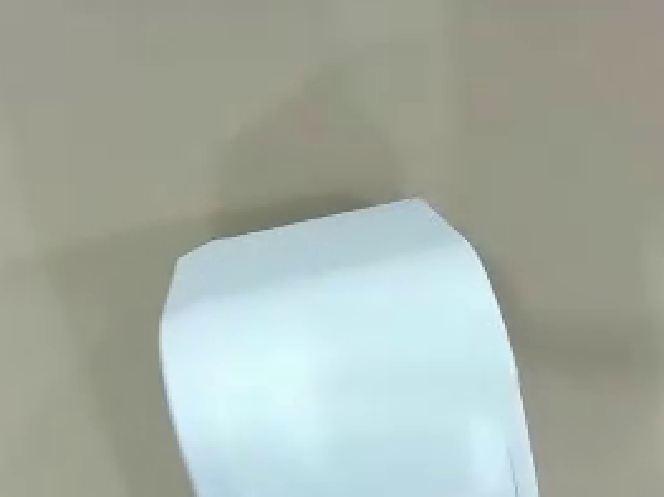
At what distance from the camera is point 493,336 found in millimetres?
122

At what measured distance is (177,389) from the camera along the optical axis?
120mm

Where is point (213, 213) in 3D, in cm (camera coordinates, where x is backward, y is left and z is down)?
(-18.2, 2.4, -0.7)

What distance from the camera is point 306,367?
0.393 ft

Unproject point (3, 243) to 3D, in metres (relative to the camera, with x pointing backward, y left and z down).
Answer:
(-0.178, 0.067, -0.002)

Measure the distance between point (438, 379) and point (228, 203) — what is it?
7.4 centimetres

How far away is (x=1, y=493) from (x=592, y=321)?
0.447 ft

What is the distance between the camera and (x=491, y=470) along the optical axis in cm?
12.4

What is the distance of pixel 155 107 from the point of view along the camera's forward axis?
0.18m

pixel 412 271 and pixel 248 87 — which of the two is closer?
pixel 412 271

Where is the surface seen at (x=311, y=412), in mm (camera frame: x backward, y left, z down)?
(-120, 3, 22)

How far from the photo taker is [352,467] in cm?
12.2

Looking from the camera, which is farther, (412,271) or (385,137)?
(385,137)

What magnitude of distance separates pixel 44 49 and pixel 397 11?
70mm

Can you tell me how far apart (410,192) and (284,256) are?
0.05 m

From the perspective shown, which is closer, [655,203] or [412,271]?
[412,271]

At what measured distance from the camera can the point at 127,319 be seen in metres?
0.18

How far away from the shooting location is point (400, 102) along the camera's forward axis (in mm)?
181

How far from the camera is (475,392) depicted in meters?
0.12

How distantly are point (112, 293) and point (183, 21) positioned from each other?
56 mm

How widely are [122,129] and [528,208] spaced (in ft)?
0.28
